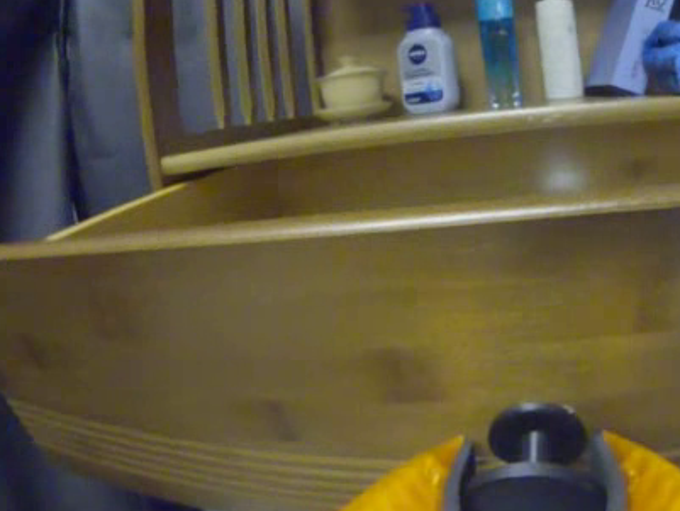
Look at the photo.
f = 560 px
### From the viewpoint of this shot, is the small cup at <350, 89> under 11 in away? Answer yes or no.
No.

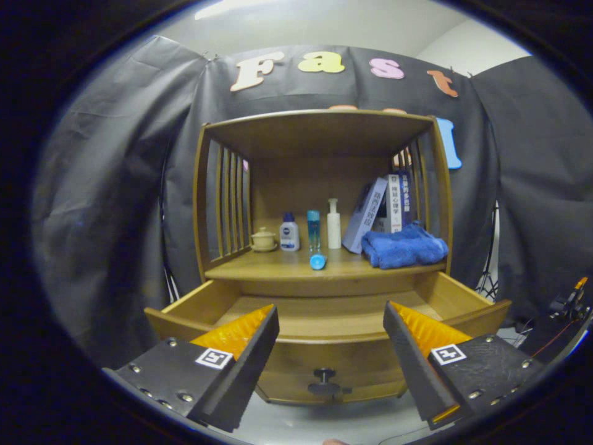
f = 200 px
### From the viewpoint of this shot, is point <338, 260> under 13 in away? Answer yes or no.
No.

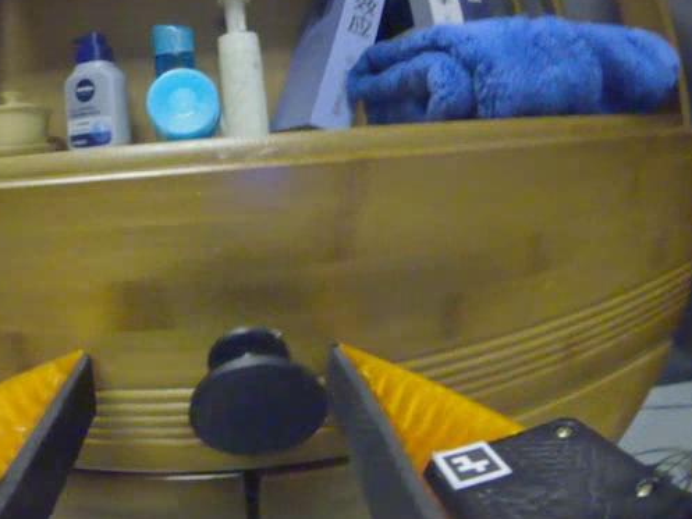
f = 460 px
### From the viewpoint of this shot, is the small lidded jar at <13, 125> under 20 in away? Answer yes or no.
Yes.

